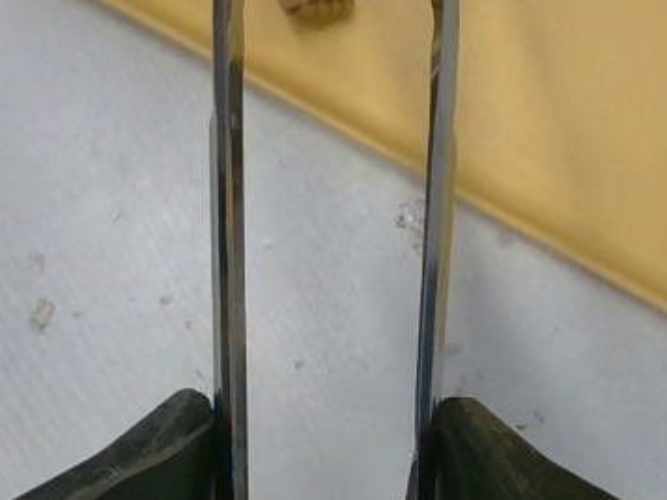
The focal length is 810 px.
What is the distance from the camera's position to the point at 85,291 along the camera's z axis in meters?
0.256

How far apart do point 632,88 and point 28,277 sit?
19.0 cm

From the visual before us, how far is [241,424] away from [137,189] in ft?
0.260

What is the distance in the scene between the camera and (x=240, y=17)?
241mm

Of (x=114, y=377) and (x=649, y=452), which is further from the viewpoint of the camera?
(x=114, y=377)

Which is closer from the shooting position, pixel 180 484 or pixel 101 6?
pixel 180 484

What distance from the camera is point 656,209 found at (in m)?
0.227

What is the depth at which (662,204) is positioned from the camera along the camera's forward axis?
8.94 inches

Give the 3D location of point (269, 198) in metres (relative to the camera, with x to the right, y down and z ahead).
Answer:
(-0.019, -0.015, 0.246)

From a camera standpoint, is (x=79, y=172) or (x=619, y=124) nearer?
(x=619, y=124)

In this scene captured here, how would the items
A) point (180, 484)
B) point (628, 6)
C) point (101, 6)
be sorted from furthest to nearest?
point (101, 6), point (628, 6), point (180, 484)

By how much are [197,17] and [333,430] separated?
0.129 meters

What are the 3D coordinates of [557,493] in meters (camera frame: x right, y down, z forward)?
(0.026, 0.029, 0.093)

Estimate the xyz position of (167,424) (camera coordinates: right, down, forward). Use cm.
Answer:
(-2.6, 2.7, 12.3)

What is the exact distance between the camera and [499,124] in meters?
0.233

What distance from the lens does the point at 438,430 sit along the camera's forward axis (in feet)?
0.444

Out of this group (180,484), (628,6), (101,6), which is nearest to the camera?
(180,484)

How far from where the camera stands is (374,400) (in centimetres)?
24.3

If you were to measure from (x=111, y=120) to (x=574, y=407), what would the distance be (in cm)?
16.4

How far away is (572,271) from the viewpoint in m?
0.234

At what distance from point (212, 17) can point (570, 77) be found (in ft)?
0.342

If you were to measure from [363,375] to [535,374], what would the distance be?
0.051 metres

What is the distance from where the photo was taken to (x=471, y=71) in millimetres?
234
